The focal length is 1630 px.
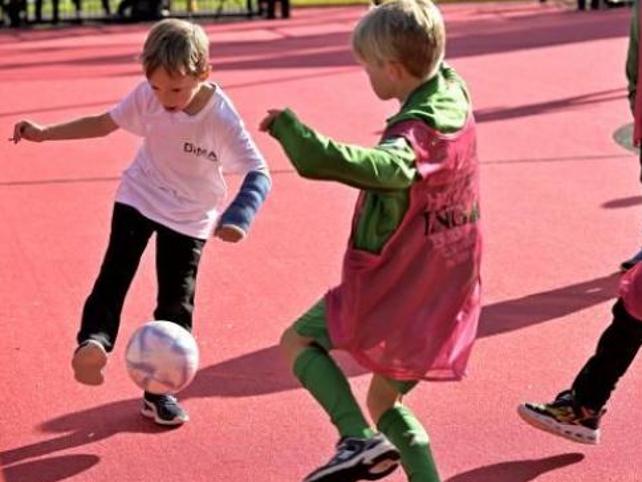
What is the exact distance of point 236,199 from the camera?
4.97 m

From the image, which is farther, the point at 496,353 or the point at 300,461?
the point at 496,353

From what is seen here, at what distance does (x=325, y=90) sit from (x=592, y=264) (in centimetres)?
704

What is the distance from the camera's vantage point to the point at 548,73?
1604 centimetres

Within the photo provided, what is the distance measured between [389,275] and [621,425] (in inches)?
68.3

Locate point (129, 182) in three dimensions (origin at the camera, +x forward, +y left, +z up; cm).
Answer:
(573, 68, 21)

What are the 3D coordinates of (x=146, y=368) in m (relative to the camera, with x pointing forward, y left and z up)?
(5.28, 0.57, -0.41)

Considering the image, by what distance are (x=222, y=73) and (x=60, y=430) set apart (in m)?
10.9

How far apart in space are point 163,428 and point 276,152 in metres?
5.97

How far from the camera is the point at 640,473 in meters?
5.25

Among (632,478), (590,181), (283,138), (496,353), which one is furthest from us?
(590,181)

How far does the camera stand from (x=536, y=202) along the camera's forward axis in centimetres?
973

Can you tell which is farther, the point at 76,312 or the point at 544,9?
the point at 544,9

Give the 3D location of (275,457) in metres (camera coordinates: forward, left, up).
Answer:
(5.43, 0.15, -0.72)

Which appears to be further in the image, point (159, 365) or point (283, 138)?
point (159, 365)

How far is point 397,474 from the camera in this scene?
5.25m

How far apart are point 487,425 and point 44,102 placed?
919 cm

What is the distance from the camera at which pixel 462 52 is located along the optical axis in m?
18.2

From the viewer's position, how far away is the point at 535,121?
12.9 metres

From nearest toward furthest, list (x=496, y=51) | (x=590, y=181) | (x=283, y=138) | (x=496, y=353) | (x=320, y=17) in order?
1. (x=283, y=138)
2. (x=496, y=353)
3. (x=590, y=181)
4. (x=496, y=51)
5. (x=320, y=17)

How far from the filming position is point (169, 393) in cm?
575

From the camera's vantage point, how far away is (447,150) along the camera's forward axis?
4.28 meters

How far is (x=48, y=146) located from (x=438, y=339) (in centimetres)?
774
